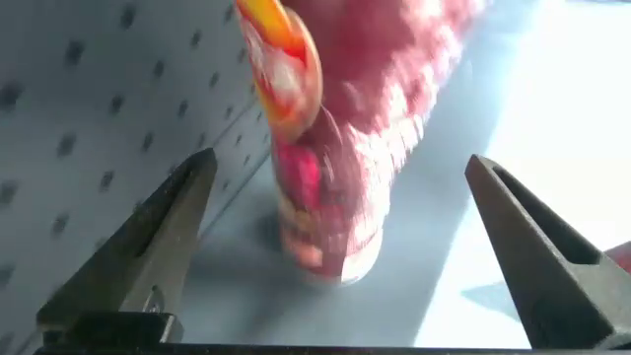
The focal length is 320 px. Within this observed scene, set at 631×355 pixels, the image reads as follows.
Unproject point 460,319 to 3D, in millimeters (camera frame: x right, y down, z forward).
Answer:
(84, 80, 186)

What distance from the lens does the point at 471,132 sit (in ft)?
0.89

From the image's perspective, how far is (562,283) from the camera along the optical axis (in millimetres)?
77

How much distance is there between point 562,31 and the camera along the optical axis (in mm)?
358

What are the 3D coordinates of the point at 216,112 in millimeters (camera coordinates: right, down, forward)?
(-60, -42, 195)

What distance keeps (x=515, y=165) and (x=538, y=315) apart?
19.7cm

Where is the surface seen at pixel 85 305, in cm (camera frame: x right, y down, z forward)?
(-4.8, 2.6, 6.7)

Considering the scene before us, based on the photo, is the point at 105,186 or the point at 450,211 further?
the point at 450,211

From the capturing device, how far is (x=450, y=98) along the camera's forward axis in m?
0.29

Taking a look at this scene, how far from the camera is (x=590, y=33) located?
355 millimetres

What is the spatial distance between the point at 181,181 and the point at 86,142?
6.3 centimetres

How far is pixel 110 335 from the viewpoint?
6.2 cm

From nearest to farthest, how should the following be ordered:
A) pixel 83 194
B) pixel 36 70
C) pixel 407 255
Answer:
pixel 36 70 → pixel 83 194 → pixel 407 255

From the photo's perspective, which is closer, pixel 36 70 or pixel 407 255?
pixel 36 70

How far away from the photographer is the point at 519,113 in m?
0.28

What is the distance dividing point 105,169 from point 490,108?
0.30 m

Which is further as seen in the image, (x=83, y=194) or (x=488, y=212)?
(x=83, y=194)

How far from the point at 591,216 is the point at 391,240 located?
143 mm

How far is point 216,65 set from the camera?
179 millimetres

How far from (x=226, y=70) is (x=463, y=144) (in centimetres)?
19.2

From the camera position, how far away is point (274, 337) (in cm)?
18.5

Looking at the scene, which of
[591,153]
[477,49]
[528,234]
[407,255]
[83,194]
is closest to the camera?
[528,234]
